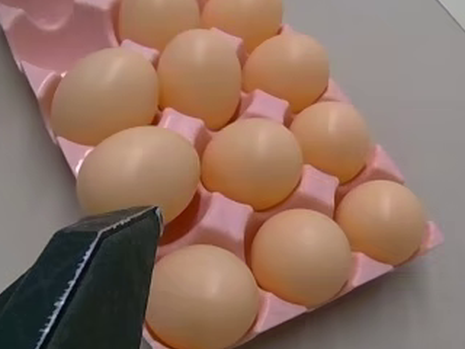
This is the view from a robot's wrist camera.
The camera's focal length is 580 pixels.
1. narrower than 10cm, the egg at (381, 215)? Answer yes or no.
Yes
